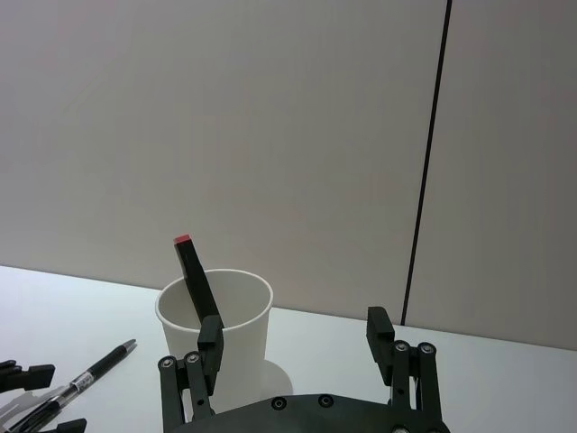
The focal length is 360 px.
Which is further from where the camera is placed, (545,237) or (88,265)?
(88,265)

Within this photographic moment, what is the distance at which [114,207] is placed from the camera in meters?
0.462

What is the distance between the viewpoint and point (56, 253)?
513mm

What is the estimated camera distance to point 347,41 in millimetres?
329

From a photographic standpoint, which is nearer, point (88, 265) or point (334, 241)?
point (334, 241)

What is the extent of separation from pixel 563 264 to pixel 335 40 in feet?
1.046

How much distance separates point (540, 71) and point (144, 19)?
380 millimetres

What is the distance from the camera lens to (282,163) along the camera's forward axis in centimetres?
38.8

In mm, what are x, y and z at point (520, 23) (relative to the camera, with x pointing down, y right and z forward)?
(-162, 195, 293)

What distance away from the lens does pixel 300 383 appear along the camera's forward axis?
0.339 meters

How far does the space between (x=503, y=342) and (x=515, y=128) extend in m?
0.231

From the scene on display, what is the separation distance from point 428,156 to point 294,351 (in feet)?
0.799

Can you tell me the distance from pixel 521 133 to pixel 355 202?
6.51 inches

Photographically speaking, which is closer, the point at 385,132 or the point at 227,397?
the point at 227,397

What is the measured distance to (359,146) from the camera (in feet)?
1.188

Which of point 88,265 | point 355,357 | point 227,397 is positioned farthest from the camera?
point 88,265

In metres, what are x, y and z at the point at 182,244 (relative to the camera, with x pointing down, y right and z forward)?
(0.022, -0.085, 0.291)

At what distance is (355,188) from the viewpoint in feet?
1.242

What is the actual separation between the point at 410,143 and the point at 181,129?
9.77 inches

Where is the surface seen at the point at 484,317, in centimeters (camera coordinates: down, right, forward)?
(11.4, 22.3, 39.5)

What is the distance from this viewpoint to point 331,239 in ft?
1.334

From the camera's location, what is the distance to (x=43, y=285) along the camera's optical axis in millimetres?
491

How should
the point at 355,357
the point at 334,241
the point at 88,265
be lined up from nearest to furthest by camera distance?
the point at 355,357
the point at 334,241
the point at 88,265
